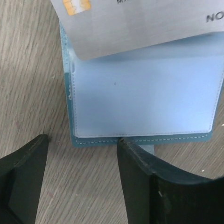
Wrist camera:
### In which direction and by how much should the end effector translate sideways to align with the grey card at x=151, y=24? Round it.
4 cm to the right

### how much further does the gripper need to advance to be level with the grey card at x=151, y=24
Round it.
2 cm

